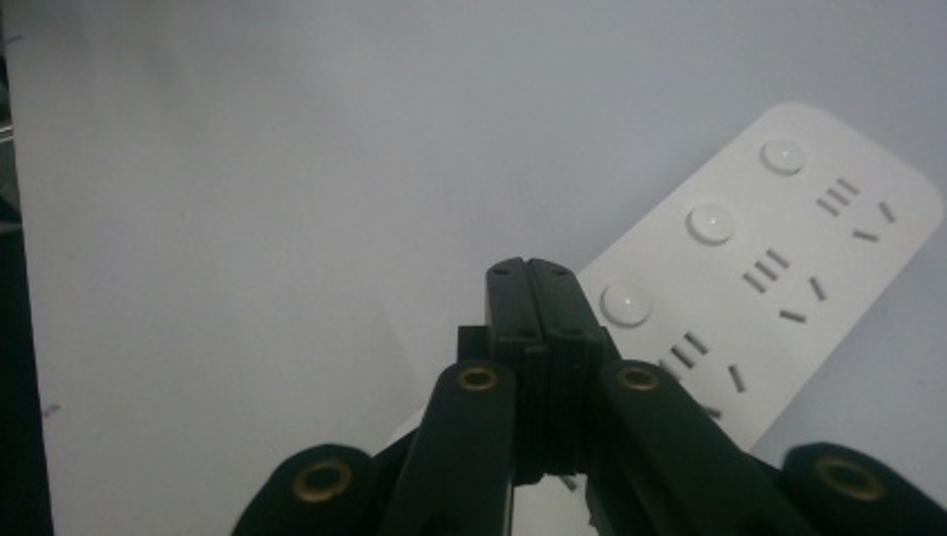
**What's the minimum gripper opening that fits around the round button at (711, 226)? [mm]**
14 millimetres

**How far from the camera would you say the round button at (711, 226) is?
A. 157 millimetres B. 52 millimetres C. 91 millimetres D. 30 millimetres**
A

